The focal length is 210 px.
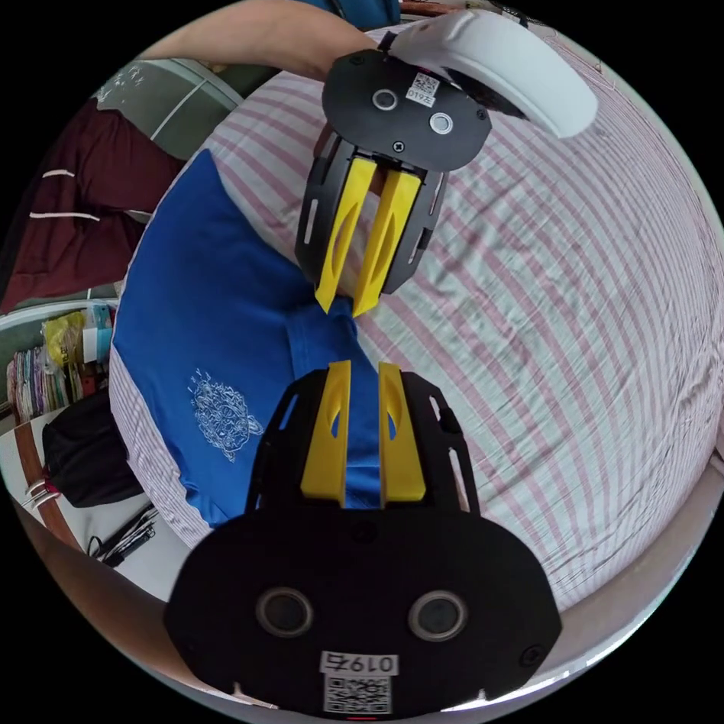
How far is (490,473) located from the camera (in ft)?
0.776

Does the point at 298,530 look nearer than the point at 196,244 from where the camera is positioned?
Yes

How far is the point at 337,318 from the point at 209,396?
0.266 m

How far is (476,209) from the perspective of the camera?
18.8 cm

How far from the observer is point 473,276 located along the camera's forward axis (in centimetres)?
20.6

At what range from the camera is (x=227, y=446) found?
12.55 inches

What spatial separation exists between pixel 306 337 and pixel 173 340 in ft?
0.996

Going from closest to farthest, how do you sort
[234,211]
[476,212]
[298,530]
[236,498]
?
1. [298,530]
2. [476,212]
3. [234,211]
4. [236,498]

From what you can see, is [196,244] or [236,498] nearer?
[196,244]

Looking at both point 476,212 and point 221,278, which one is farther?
point 221,278

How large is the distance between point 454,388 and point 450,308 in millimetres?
91

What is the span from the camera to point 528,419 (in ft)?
0.706

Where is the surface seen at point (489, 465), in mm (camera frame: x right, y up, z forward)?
(172, -139, 237)

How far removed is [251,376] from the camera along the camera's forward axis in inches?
10.78

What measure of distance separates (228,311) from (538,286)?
15.77 inches

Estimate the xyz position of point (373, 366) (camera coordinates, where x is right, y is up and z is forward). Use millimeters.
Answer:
(12, -4, 234)

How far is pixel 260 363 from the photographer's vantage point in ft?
0.874

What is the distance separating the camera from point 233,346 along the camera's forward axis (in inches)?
10.74

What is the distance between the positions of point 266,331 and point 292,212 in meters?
0.160

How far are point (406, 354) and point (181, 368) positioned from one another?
39.6 centimetres

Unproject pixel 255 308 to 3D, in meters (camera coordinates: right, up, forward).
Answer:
(-0.139, 0.070, 0.254)

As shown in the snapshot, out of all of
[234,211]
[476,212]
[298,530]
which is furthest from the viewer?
[234,211]

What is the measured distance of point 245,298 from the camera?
0.837ft
